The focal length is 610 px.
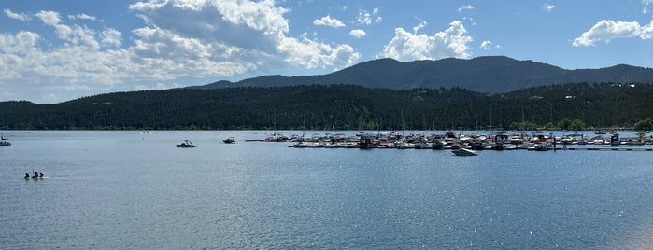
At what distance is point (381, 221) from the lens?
4388cm

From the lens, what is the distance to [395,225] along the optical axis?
42438mm

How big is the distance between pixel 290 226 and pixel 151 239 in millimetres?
9210

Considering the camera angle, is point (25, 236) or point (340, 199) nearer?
point (25, 236)

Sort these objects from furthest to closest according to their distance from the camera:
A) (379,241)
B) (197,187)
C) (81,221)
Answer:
(197,187) > (81,221) > (379,241)

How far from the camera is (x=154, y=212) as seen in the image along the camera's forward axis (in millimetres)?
48469

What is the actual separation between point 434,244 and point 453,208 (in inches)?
527

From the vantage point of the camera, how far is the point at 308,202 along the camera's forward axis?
53125 mm

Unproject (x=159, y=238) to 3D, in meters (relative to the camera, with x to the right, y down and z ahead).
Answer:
(-10.51, 7.14, 38.66)

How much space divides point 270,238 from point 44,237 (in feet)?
47.6

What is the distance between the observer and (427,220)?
144 feet

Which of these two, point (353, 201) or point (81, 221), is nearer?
point (81, 221)

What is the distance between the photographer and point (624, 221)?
42875 millimetres

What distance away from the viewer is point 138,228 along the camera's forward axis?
138ft

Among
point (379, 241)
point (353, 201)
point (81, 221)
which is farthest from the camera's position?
point (353, 201)

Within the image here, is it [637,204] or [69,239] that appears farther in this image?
[637,204]

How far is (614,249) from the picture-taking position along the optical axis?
3478cm

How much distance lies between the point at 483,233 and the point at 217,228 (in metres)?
17.6

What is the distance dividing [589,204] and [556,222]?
9.73 m

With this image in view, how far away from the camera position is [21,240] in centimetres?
3847

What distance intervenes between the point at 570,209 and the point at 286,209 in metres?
22.5

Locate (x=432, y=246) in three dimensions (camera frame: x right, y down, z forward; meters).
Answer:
(6.23, 7.13, 35.97)

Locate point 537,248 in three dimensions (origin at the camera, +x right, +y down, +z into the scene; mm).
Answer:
(12137, 7116, 35344)
